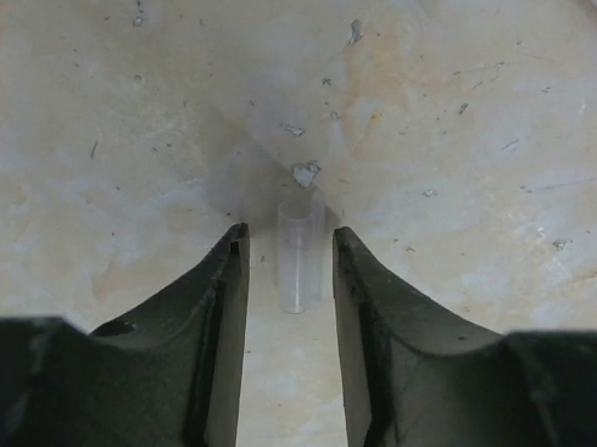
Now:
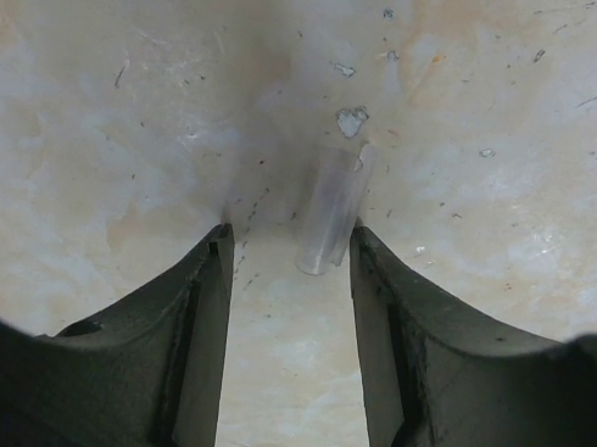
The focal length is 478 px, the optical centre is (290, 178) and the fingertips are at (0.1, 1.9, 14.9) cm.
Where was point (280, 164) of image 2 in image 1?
[245, 215]
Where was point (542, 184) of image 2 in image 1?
[483, 217]
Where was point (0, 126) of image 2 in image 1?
out of view
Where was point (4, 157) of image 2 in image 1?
out of view
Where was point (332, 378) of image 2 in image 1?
[314, 405]
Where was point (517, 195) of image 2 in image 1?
[461, 228]
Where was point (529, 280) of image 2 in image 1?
[484, 302]
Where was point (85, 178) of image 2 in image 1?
[69, 238]
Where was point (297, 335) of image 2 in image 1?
[277, 367]
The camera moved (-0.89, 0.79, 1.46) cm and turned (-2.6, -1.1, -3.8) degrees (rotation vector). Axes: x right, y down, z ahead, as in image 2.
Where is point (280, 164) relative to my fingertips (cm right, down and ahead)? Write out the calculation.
Same point in image 1: (245, 215)
Lens distortion: small
Without the rotation = (245, 215) rotated by (2.6, 1.1, 3.8) degrees = (253, 190)
Disparity in x = 253 − 280 = -27 px
Pixels from centre = 253 − 290 = -37 px
Depth = (focal length × move right − pixels from centre × move ahead) / disparity = (478 × (-0.89) − (-37) × 1.46) / (-27) = (-425.42 − (-54.02)) / (-27) = -371.4 / (-27) = 13.8 cm
Right of the camera = (x − centre x) × depth / focal length = (280 − 290) × 13.8 / 478 = -0.3 cm
Down from the camera = (y − centre y) × depth / focal length = (164 − 178) × 13.8 / 478 = -0.4 cm
Offset = (right, down, depth) − fingertips = (-0.3, -0.4, 13.8) − (0.1, 1.9, 14.9) = (-0.4, -2.3, -1.1) cm
Would closing now pinch that exact spot? no
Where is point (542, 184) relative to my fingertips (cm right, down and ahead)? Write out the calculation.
Same point in image 1: (483, 217)
Lens distortion: small
Without the rotation = (483, 217) rotated by (2.6, 1.1, 3.8) degrees = (491, 209)
Disparity in x = 491 − 542 = -51 px
Pixels from centre = 491 − 290 = 201 px
Depth = (focal length × move right − pixels from centre × move ahead) / disparity = (478 × (-0.89) − 201 × 1.46) / (-51) = (-425.42 − 293.46) / (-51) = -718.88 / (-51) = 14.1 cm
Right of the camera = (x − centre x) × depth / focal length = (542 − 290) × 14.1 / 478 = 7.4 cm
Down from the camera = (y − centre y) × depth / focal length = (184 − 178) × 14.1 / 478 = 0.2 cm
Offset = (right, down, depth) − fingertips = (7.4, 0.2, 14.1) − (0.1, 1.9, 14.9) = (7.3, -1.7, -0.8) cm
Would closing now pinch that exact spot? no
